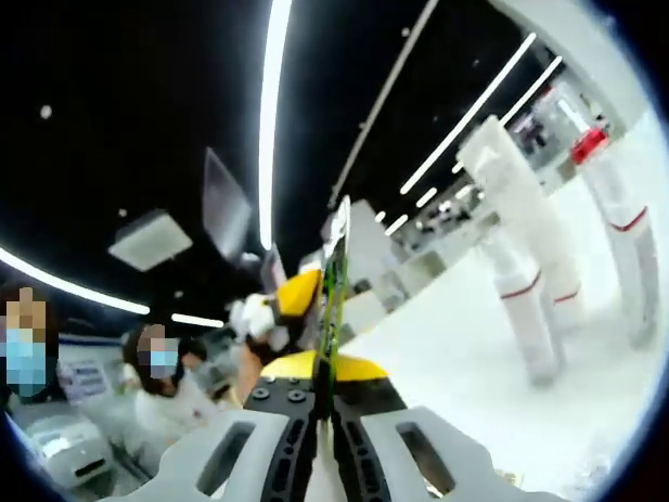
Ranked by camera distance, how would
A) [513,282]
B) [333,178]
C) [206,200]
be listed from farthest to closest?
[333,178], [206,200], [513,282]

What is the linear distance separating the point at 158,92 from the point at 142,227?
1580 millimetres

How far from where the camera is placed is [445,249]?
109.06 inches

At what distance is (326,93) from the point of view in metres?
2.266

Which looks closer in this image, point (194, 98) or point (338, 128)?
point (194, 98)

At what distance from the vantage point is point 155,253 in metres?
2.473

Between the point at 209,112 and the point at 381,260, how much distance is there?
3.849m

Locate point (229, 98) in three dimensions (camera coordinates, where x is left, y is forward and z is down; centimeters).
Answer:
(100.8, 171.6, -150.3)

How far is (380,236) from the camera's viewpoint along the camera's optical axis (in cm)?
460.7

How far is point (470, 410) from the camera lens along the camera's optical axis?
0.129m

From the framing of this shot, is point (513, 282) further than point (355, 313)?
No

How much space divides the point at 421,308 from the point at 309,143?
2968mm

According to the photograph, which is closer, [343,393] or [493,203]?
[343,393]

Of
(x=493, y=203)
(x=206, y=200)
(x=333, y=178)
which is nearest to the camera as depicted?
(x=493, y=203)

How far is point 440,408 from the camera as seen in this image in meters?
0.156

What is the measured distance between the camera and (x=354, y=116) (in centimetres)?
283.0

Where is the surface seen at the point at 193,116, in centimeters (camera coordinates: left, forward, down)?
(136.3, 166.3, -133.0)

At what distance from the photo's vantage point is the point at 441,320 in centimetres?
37.4

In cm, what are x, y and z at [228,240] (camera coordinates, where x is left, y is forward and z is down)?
(51.3, 103.3, -5.4)

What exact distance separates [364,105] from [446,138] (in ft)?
7.278

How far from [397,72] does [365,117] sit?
94.5 centimetres

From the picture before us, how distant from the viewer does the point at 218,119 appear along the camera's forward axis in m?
1.874

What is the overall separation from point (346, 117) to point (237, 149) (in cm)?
151.1
